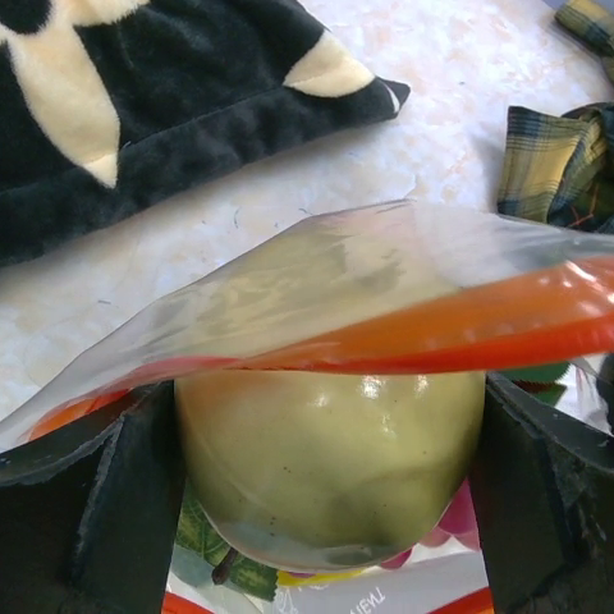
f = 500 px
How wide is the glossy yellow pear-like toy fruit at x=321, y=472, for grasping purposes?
~63 millimetres
